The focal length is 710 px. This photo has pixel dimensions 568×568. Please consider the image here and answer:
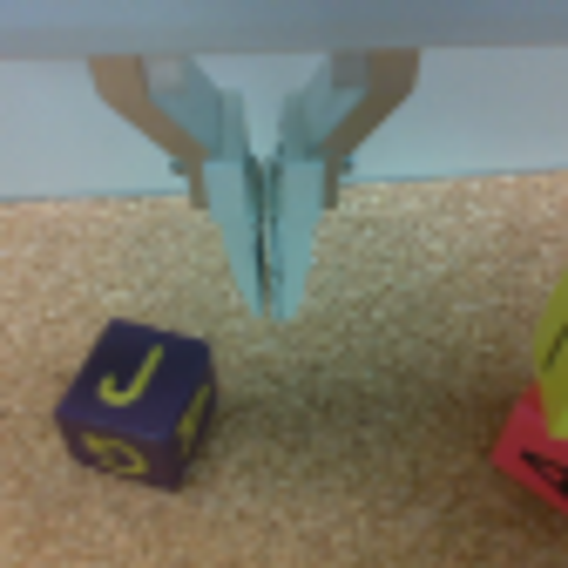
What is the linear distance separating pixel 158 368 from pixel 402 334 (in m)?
0.094

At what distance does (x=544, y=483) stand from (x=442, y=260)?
10.0cm

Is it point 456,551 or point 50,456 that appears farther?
point 50,456

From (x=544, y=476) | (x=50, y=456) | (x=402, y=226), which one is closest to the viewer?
(x=544, y=476)

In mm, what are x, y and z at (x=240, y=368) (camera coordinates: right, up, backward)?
(-18, -30, -251)

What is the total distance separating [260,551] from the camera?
0.210 m

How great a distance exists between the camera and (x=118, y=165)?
0.301 m

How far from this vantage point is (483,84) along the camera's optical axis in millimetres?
284

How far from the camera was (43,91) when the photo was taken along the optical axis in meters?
0.276

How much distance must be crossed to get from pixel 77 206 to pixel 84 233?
0.017 meters

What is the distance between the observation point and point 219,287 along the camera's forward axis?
0.274 metres

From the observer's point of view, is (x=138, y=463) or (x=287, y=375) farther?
(x=287, y=375)

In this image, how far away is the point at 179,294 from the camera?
10.72 inches

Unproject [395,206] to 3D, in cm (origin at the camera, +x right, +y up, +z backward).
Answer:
(4.4, 3.3, -30.0)

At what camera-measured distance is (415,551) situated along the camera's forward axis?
0.688ft

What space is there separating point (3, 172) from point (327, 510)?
0.636 ft

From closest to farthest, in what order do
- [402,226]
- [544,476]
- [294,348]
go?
[544,476]
[294,348]
[402,226]

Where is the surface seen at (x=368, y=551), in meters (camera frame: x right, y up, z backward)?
(0.023, -0.078, -0.210)

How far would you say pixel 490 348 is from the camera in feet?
0.832

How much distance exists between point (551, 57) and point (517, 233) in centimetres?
6.9

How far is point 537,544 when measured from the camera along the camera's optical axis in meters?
0.210

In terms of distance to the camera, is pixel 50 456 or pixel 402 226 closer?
pixel 50 456

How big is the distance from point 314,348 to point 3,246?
0.439ft
